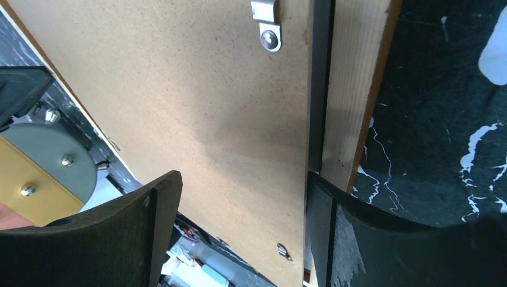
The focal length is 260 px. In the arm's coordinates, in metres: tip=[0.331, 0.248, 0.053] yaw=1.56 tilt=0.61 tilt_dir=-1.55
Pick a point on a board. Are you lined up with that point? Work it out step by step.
Board: at (192, 98)
Going straight down, the gripper lands at: (257, 156)
Error right in the picture ≈ -0.049 m
Error up in the picture ≈ 0.021 m
Picture right, in the arm's axes = (cos(yaw), sin(yaw)) = (cos(1.56), sin(1.56)) = (0.011, 1.000)
Picture up, in the arm's axes = (-sin(yaw), cos(yaw)) = (-1.000, 0.011)
Move = error right * picture right + error up * picture up = -0.049 * (0.011, 1.000) + 0.021 * (-1.000, 0.011) = (-0.022, -0.049) m
New position = tip + move = (0.331, 0.248) + (-0.022, -0.049) = (0.309, 0.199) m
Length of the move = sqrt((-0.022)^2 + (-0.049)^2) = 0.054 m
Lined up (within 0.02 m)? 0.054 >= 0.02, so no
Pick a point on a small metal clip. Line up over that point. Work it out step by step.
Small metal clip: at (261, 13)
Going straight down, the gripper lands at: (257, 156)
Error right in the picture ≈ -0.001 m
Error up in the picture ≈ 0.085 m
Picture right, in the arm's axes = (cos(yaw), sin(yaw)) = (cos(1.56), sin(1.56)) = (0.011, 1.000)
Picture up, in the arm's axes = (-sin(yaw), cos(yaw)) = (-1.000, 0.011)
Move = error right * picture right + error up * picture up = -0.001 * (0.011, 1.000) + 0.085 * (-1.000, 0.011) = (-0.085, 0.000) m
New position = tip + move = (0.331, 0.248) + (-0.085, 0.000) = (0.246, 0.248) m
Length of the move = sqrt((-0.085)^2 + 0.000^2) = 0.085 m
Lined up already (within 0.02 m)? 0.085 >= 0.02, so no
